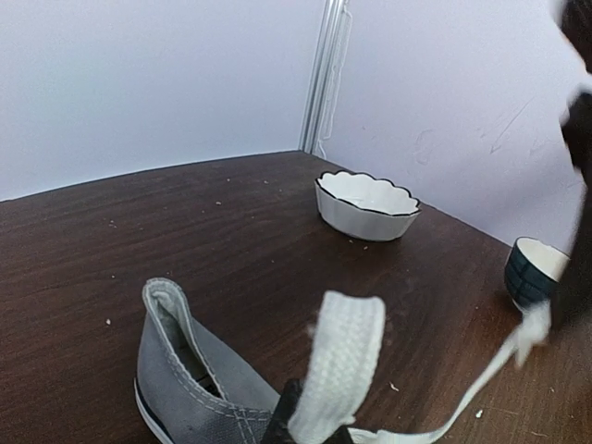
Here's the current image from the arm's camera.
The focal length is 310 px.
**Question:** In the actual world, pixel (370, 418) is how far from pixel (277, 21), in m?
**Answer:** 0.660m

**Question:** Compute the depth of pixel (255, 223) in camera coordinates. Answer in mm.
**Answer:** 361mm

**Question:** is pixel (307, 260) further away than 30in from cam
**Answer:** no

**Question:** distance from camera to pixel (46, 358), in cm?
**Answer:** 14.5cm

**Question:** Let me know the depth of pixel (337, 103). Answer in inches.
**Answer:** 27.5in

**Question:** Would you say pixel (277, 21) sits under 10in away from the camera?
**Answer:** no

